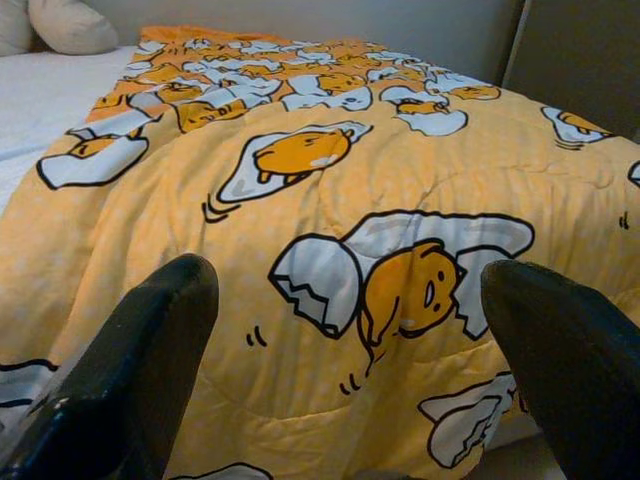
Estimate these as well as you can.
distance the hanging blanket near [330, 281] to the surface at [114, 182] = 26.5 cm.
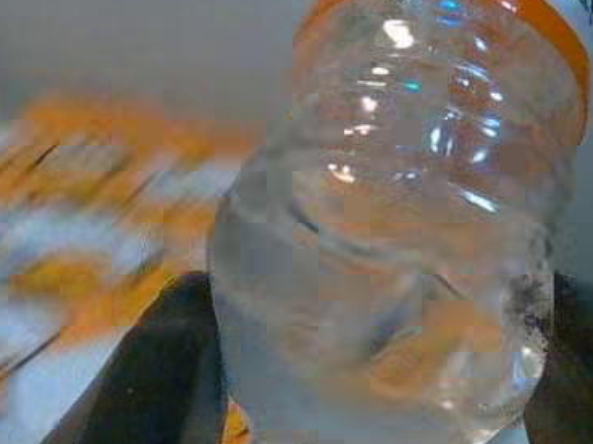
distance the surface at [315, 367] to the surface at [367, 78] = 4.5 cm.
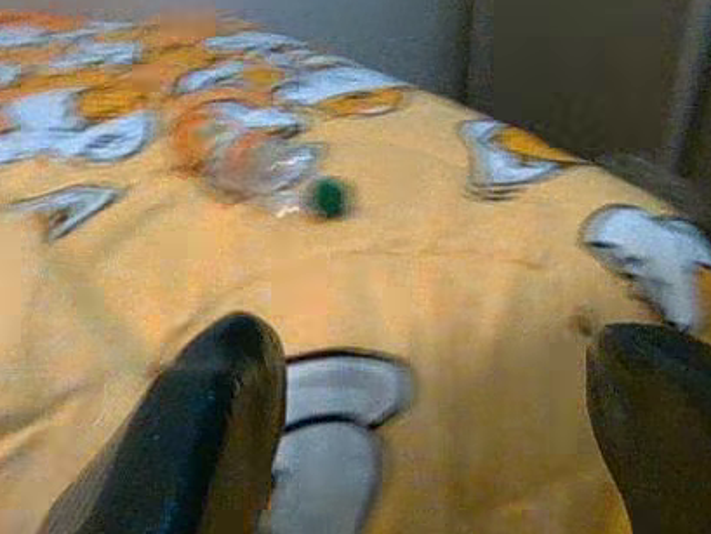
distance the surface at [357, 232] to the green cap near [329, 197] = 3.7 cm.
